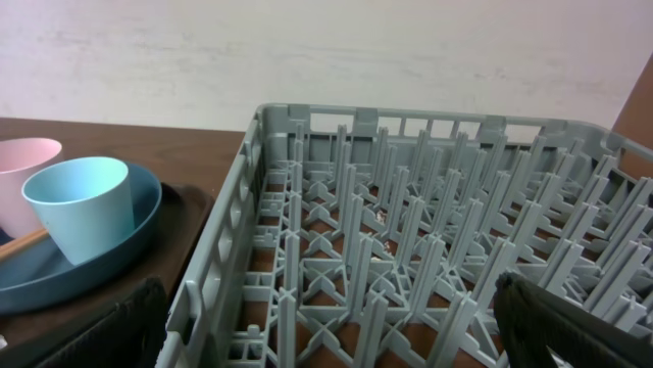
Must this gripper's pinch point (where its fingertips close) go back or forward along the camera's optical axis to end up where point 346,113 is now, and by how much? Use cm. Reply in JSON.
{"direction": "forward", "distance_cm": 23.1}

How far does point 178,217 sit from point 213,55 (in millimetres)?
296

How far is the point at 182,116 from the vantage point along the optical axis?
59.7 cm

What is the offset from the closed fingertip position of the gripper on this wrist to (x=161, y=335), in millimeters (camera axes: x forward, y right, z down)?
(-2, -46, 8)

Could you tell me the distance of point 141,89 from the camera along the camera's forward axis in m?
0.573

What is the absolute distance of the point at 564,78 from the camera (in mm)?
557

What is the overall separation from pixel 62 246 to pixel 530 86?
0.683 meters

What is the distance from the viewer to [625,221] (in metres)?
0.277

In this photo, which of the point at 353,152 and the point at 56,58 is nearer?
the point at 353,152

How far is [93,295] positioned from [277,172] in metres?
0.195

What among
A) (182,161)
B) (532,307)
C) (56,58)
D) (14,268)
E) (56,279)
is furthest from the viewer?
(56,58)

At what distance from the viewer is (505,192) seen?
0.991 feet

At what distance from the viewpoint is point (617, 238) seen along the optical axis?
0.896 ft

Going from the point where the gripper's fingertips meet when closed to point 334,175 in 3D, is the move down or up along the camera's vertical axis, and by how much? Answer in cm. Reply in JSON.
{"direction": "up", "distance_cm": 4.2}

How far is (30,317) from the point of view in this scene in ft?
0.869

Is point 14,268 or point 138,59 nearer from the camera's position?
point 14,268

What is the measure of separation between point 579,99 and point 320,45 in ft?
1.510

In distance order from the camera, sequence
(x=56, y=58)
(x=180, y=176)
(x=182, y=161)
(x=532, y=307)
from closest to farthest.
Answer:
(x=532, y=307)
(x=180, y=176)
(x=182, y=161)
(x=56, y=58)

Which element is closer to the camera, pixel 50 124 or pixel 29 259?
pixel 29 259

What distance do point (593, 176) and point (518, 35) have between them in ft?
1.023

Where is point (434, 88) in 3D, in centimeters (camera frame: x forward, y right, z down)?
(56.9, 19.0, -16.2)

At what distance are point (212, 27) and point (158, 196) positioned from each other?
321mm

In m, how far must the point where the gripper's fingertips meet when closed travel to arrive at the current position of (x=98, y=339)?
0.054

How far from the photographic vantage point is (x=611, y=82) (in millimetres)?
559

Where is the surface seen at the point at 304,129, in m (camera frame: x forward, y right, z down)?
(0.320, -0.018, -0.051)

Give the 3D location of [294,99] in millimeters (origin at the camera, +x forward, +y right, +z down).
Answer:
(582, -51, -145)

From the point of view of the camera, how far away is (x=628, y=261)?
0.216 metres
